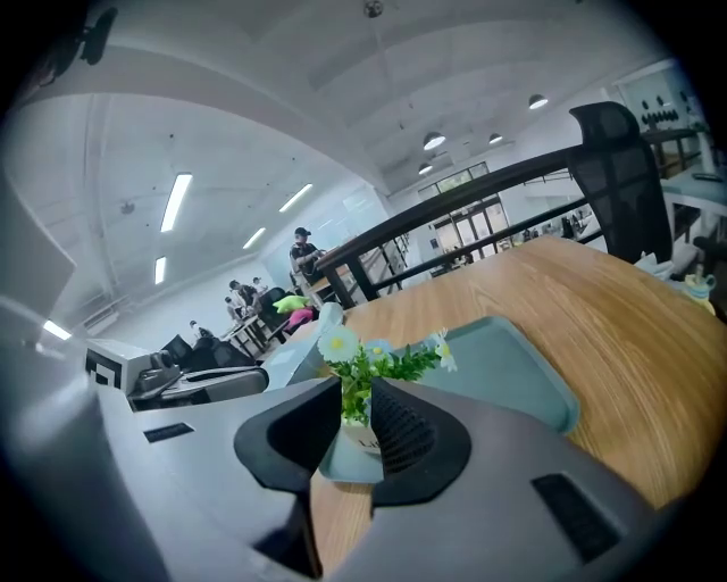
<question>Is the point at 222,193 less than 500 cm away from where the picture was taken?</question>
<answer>yep</answer>
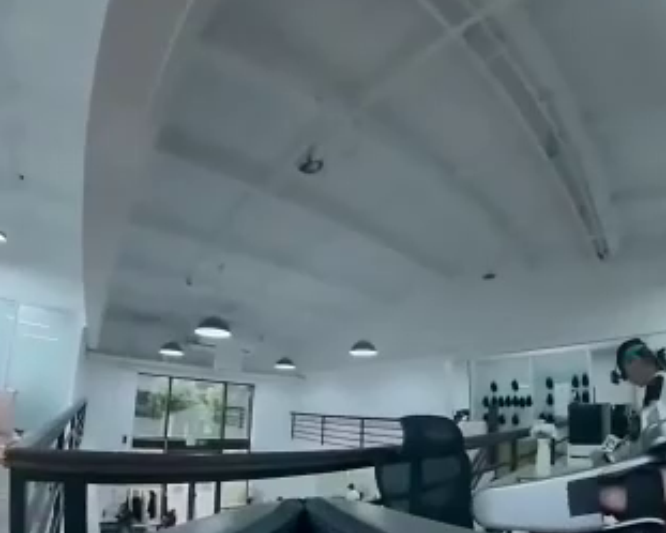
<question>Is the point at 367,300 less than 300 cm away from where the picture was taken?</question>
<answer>nope</answer>
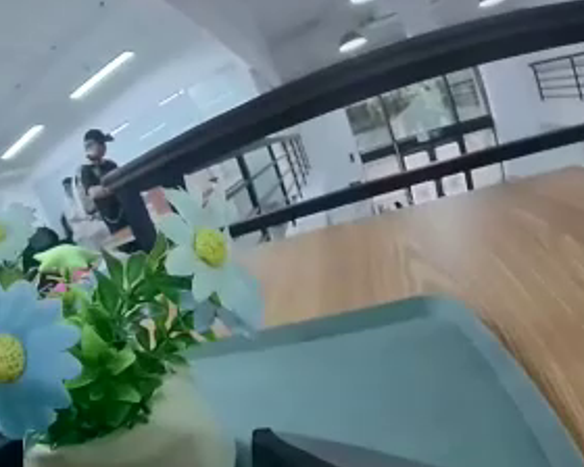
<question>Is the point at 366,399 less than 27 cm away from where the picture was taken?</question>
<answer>yep</answer>
